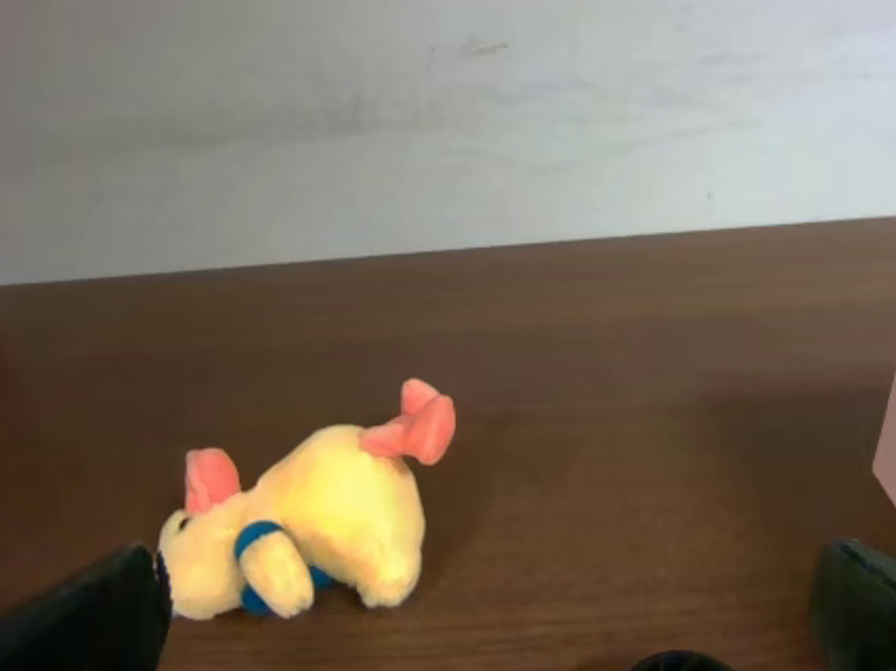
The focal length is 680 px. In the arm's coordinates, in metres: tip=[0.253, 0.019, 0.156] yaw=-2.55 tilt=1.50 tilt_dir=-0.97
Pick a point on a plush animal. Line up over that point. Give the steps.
Plush animal: pixel (326, 525)
Where the gripper would land: below the image
Error right in the image ≈ -0.081 m
Error up in the image ≈ 0.140 m
Image right, in the arm's axes = (cos(yaw), sin(yaw)) = (cos(-2.55), sin(-2.55)) = (-0.830, -0.558)
Image up, in the arm's axes = (-sin(yaw), cos(yaw)) = (0.558, -0.830)
Move = error right * image right + error up * image up = -0.081 * (-0.830, -0.558) + 0.140 * (0.558, -0.830) = (0.145, -0.071) m
Target = tip + move = (0.253, 0.019) + (0.145, -0.071) = (0.398, -0.052) m
Length of the move = sqrt(0.145^2 + (-0.071)^2) = 0.161 m
Lined up to begin with (within 0.02 m)? 0.161 >= 0.02, so no
